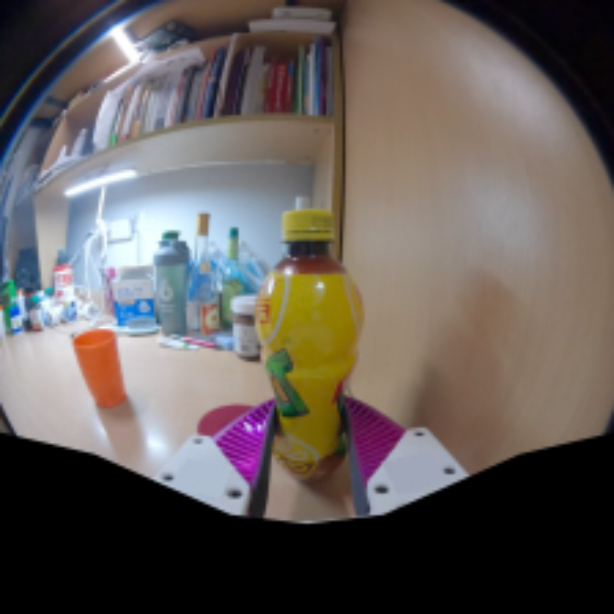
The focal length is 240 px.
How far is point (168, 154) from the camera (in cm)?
43.7
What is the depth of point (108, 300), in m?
0.560
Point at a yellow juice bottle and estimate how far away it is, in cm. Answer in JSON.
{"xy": [308, 308], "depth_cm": 10.0}
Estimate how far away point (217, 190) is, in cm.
69.2
